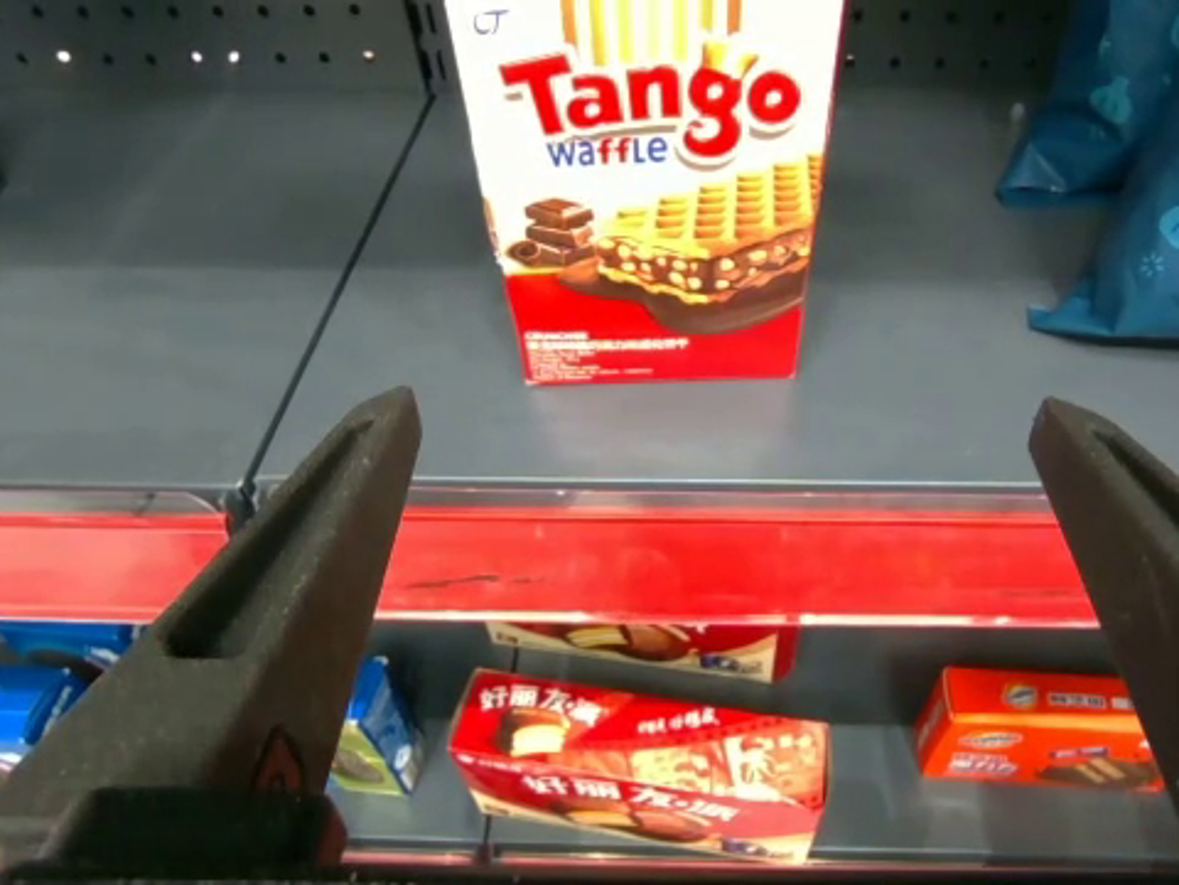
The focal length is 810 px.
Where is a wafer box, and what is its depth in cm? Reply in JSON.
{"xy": [1013, 726], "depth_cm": 50.8}
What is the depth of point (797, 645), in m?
0.638
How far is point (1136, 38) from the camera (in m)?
0.305
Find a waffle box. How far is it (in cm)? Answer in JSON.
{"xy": [647, 102], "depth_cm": 20.4}
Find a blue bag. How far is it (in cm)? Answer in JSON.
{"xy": [1138, 60], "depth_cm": 30.6}
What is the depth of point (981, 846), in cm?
54.7
